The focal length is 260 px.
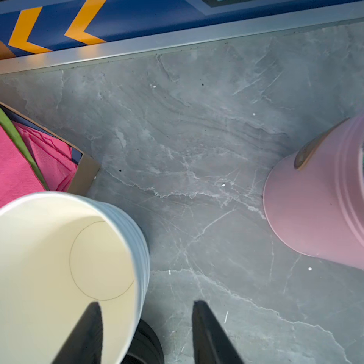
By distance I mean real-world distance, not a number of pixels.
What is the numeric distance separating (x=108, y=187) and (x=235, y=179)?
147 mm

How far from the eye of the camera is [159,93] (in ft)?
1.03

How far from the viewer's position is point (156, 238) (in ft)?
0.96

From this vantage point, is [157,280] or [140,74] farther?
[140,74]

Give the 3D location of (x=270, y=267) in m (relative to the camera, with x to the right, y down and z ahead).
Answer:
(0.091, 0.083, 0.290)

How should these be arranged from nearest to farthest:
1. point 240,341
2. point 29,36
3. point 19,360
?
point 19,360, point 240,341, point 29,36

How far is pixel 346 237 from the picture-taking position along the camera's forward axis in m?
0.17

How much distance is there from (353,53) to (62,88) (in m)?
0.35

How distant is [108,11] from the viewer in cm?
29.5

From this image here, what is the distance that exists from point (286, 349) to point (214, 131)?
224 mm

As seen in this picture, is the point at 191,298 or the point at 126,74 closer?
the point at 191,298

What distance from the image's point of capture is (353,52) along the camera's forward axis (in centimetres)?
32.0

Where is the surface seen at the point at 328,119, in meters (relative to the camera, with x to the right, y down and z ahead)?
(0.162, -0.067, 0.310)

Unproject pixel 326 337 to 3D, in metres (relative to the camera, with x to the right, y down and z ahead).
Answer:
(0.140, 0.143, 0.283)

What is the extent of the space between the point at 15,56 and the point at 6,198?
22.0 cm

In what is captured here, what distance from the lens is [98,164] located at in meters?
0.29

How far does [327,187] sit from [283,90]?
0.18m

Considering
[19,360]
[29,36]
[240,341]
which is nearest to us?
[19,360]

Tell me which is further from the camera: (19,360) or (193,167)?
(193,167)

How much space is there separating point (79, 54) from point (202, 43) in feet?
0.56

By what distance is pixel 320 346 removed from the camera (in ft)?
0.93

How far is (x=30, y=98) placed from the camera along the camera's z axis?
0.31 m

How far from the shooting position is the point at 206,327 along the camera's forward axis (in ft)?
0.27
